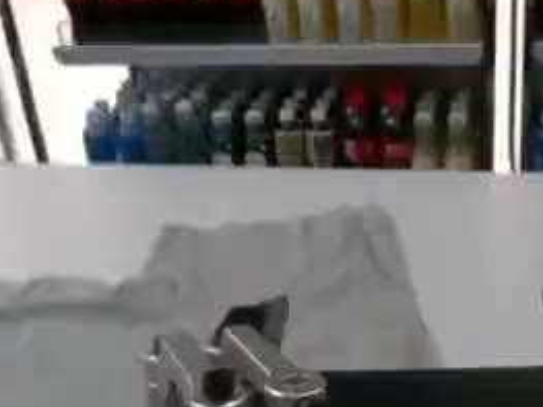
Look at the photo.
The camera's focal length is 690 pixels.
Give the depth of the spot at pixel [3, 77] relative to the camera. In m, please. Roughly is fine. The depth is 2.34 m.
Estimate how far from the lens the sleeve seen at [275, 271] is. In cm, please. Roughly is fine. Somewhere near 49 cm.
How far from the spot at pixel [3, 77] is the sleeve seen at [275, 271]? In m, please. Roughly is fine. Approximately 2.07 m.
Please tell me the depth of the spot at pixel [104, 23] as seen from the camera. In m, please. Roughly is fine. Somewhere near 1.51 m.
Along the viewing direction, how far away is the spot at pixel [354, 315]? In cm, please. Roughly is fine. 43 cm.
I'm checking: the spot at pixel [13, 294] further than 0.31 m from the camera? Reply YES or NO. YES
